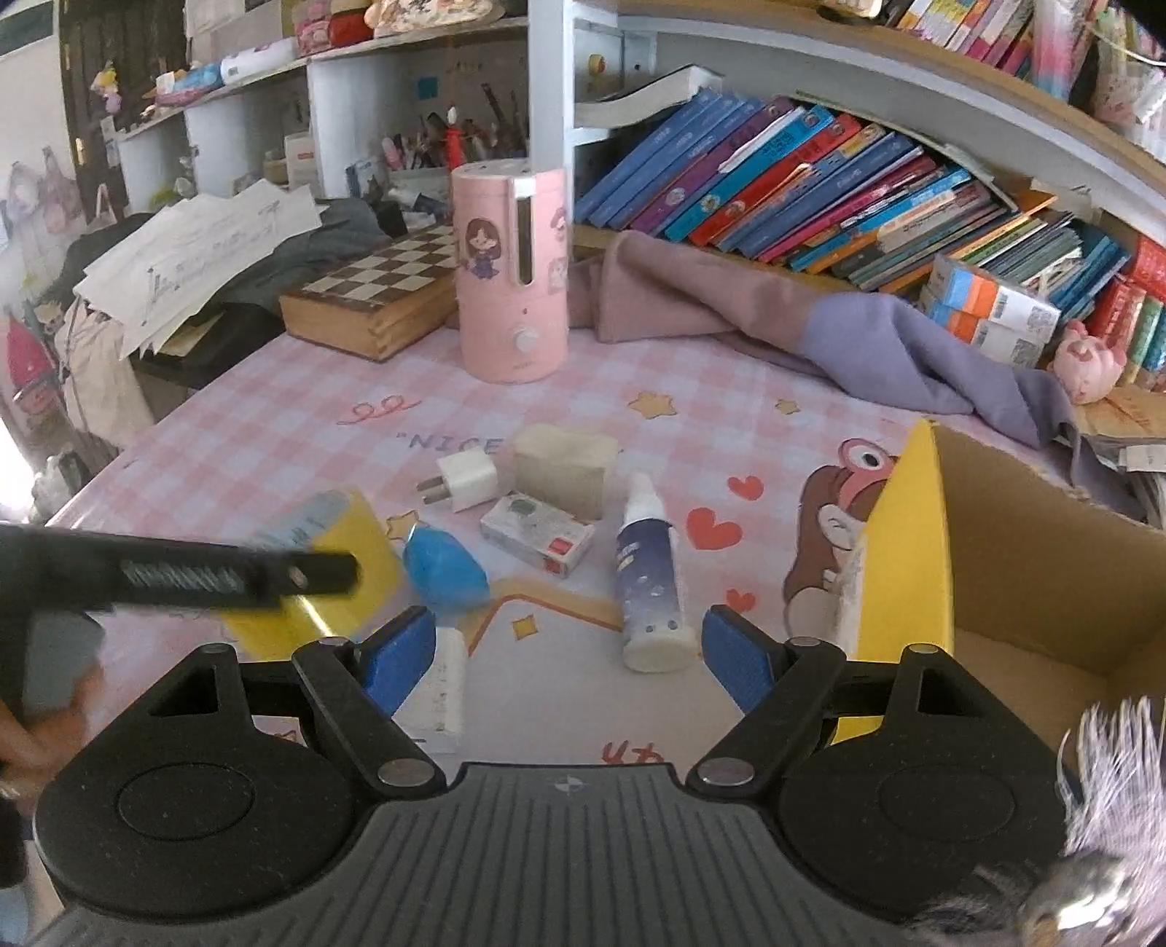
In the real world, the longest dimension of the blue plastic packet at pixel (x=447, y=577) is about 0.048 metres.
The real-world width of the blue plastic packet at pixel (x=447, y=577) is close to 0.031 metres.
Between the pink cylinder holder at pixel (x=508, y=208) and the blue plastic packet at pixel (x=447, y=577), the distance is 0.240 metres.
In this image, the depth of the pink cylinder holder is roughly 0.327 metres.
